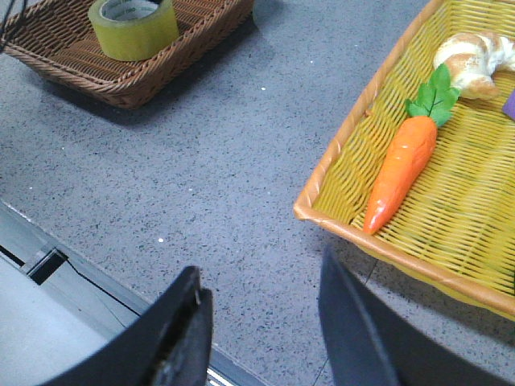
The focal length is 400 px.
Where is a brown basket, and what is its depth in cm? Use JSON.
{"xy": [56, 43], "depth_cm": 56.9}
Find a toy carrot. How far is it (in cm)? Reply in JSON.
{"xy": [412, 146], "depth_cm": 36.9}
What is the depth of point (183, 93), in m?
0.507
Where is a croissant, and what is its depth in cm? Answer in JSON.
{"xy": [472, 56], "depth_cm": 42.1}
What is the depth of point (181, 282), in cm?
9.2
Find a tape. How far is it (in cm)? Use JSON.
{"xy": [133, 28], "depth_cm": 50.2}
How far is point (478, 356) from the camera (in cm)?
28.9
